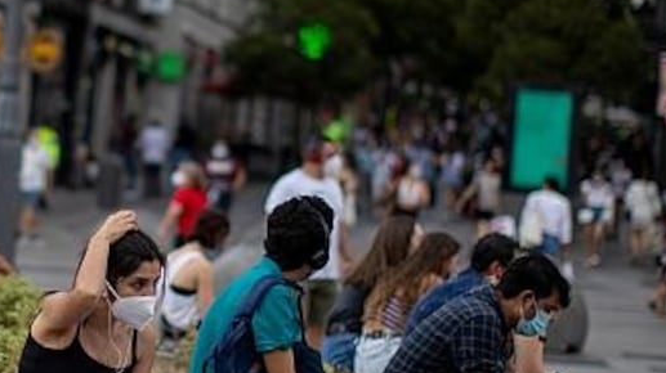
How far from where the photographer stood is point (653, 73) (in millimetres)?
53342

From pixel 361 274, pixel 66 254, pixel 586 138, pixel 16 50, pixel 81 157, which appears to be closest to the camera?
pixel 361 274

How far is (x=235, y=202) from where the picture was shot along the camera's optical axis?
4764cm

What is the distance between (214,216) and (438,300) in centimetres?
522

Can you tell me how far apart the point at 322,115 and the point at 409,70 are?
164 inches

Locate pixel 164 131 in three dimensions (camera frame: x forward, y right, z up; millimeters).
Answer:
(52683, -3864, 1259)

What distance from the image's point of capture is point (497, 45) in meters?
53.2

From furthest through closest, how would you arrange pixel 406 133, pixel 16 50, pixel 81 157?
pixel 406 133, pixel 81 157, pixel 16 50

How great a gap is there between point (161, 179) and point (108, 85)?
484 cm

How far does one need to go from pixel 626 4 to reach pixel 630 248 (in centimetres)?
1647

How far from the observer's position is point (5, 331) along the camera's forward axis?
11.4 meters

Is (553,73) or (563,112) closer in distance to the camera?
(563,112)

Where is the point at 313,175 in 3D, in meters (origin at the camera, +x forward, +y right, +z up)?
(17.20, -0.14, 0.08)

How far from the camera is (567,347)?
2121 cm

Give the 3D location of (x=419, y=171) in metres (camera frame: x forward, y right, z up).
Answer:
(43.99, 1.63, 0.28)

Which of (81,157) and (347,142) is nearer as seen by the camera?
(81,157)

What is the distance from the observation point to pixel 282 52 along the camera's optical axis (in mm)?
56692

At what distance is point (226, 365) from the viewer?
805 centimetres

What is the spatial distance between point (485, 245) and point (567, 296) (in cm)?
51

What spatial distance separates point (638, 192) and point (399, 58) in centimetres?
2584

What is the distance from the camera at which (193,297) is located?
14.9m

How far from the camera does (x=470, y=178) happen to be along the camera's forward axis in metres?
53.1

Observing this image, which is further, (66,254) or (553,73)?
(553,73)
